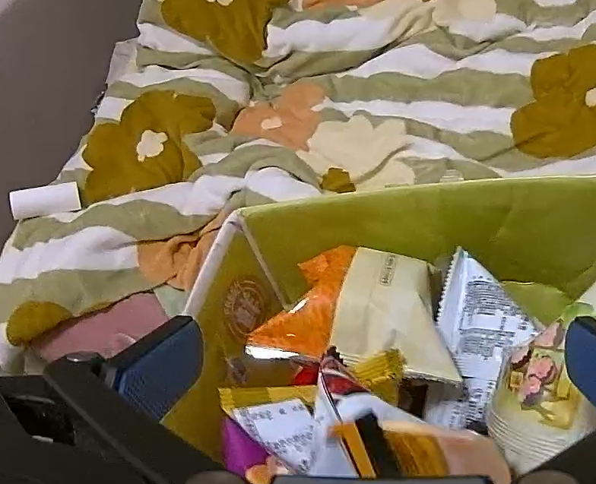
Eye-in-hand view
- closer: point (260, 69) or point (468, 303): point (468, 303)
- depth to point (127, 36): 1352 mm
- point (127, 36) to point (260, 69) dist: 488 mm
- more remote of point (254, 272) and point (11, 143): point (11, 143)
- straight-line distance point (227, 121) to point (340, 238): 746 mm
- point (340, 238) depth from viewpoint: 350 mm
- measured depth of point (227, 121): 1044 mm
